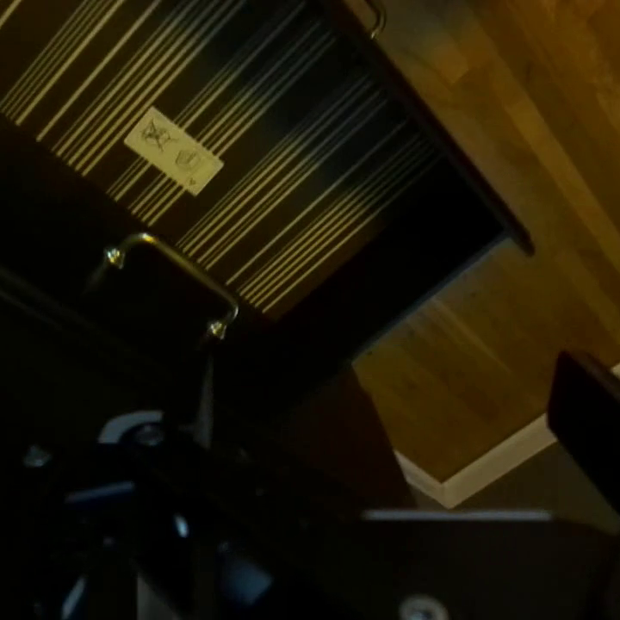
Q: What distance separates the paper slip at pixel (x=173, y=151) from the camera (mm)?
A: 679 millimetres.
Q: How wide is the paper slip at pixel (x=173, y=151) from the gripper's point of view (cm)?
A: 5.0 centimetres.
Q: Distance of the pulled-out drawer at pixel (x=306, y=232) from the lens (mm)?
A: 760 millimetres.
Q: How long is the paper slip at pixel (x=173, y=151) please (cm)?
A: 9.8 centimetres.
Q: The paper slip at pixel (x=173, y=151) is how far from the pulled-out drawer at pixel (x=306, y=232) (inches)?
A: 7.3 inches.
